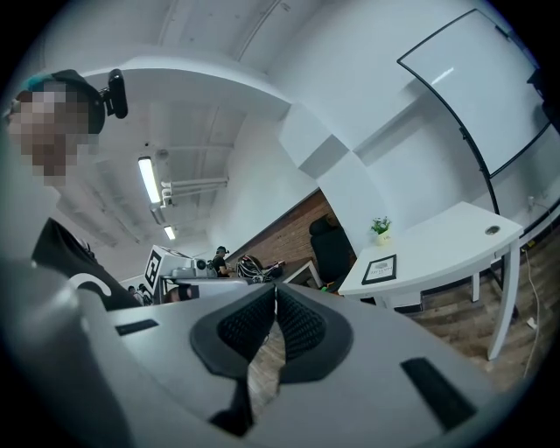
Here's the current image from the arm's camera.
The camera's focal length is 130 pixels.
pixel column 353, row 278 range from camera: 0.60 metres
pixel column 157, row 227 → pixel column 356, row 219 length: 4.97 metres
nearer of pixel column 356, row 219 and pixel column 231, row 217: pixel column 356, row 219
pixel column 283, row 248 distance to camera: 2.10 metres
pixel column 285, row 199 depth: 1.63 metres
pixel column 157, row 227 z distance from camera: 3.23 metres
